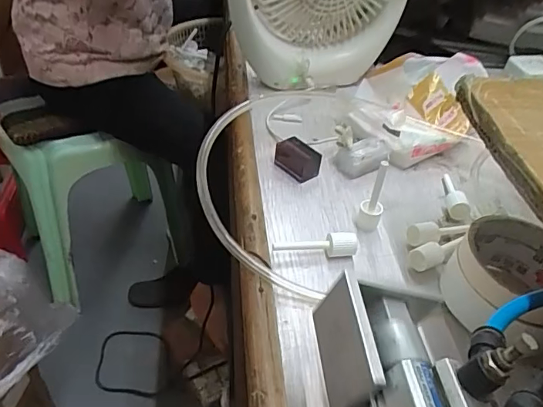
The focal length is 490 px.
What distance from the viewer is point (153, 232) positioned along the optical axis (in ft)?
4.569

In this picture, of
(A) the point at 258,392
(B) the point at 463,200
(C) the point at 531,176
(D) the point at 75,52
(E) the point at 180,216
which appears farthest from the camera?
(E) the point at 180,216

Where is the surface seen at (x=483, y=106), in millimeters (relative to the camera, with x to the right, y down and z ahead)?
(129, -59, 295)

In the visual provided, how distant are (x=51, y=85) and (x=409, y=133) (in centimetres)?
71.0

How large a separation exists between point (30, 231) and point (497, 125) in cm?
131.3

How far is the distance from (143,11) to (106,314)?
2.262ft

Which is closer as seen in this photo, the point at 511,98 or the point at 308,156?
the point at 511,98

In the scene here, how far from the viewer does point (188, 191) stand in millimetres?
1167

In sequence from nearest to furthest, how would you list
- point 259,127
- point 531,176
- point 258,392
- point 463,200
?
point 531,176, point 258,392, point 463,200, point 259,127

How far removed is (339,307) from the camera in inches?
9.29

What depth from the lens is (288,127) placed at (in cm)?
53.4

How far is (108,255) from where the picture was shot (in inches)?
52.18

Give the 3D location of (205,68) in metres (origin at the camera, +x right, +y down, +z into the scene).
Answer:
(-0.132, -0.272, 0.996)

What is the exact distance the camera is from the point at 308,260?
0.379 meters

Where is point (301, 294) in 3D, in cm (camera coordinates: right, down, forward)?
(2.1, 6.5, 34.5)

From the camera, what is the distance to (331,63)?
0.583 metres

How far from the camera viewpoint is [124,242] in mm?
1375

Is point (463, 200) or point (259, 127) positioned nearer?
point (463, 200)

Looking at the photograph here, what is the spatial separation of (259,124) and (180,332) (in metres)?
0.748

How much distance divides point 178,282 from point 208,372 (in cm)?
26.9

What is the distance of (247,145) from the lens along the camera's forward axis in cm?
46.3

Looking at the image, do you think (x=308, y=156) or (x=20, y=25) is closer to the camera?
(x=308, y=156)

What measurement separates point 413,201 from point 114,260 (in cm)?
102.8
